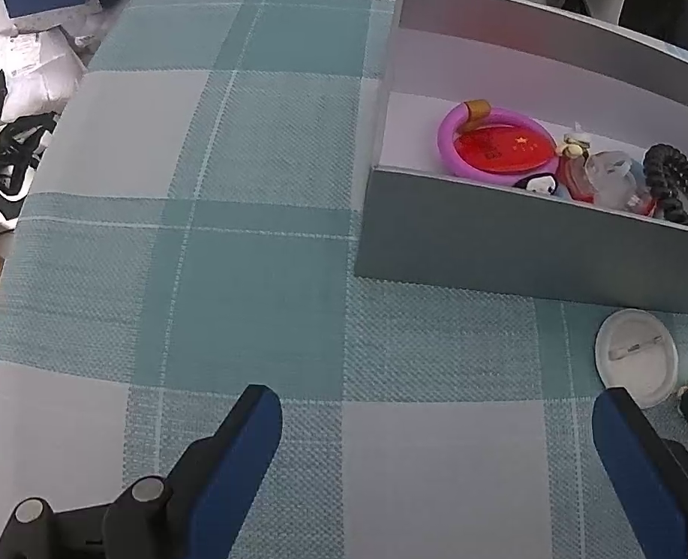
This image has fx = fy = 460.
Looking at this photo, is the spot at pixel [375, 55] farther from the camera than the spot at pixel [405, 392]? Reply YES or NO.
YES

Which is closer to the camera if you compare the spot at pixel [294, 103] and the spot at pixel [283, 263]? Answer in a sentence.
In the depth comparison of the spot at pixel [294, 103] and the spot at pixel [283, 263], the closer one is the spot at pixel [283, 263].

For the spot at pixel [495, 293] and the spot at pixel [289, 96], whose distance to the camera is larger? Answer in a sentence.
Of the spot at pixel [495, 293] and the spot at pixel [289, 96], the one with the larger depth is the spot at pixel [289, 96].

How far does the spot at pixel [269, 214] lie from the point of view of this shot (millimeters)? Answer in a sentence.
The spot at pixel [269, 214] lies at roughly 173 mm from the camera.

